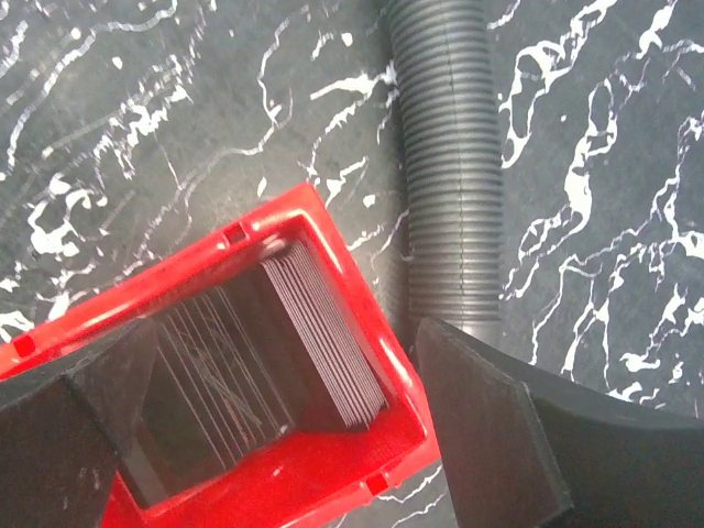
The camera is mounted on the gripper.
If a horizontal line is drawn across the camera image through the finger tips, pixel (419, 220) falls above it.
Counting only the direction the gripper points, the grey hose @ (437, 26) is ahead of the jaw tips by 15 cm.
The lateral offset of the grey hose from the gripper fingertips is 7 cm to the right.
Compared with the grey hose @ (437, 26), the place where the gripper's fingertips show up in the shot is lower.
